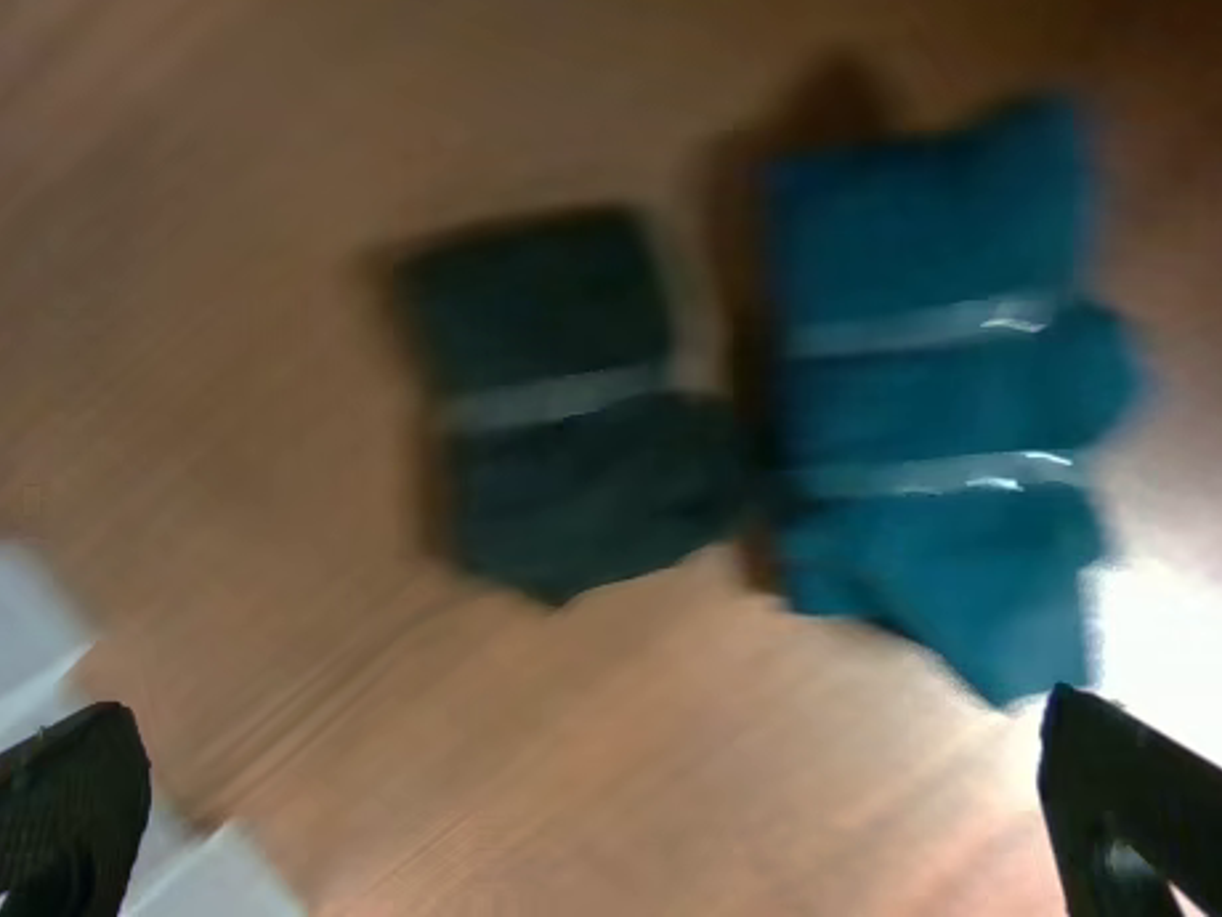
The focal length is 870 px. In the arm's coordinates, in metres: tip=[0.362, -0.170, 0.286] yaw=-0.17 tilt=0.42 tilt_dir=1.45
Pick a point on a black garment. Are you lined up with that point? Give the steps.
Black garment: pixel (601, 477)
Spot straight below the gripper: (572, 514)
Error right in the picture: about 0.011 m
Error up in the picture: about 0.016 m
Picture right, in the arm's axes = (cos(yaw), sin(yaw)) = (cos(-0.17), sin(-0.17)) = (0.986, -0.169)
Picture up, in the arm's axes = (-sin(yaw), cos(yaw)) = (0.169, 0.986)
Move = error right * picture right + error up * picture up = 0.011 * (0.986, -0.169) + 0.016 * (0.169, 0.986) = (0.014, 0.014) m
Goal = tip + move = (0.362, -0.170) + (0.014, 0.014) = (0.376, -0.156) m
Distance to move = sqrt(0.014^2 + 0.014^2) = 0.01980 m
Lined up (within 0.02 m)? 0.01980 < 0.02, so yes
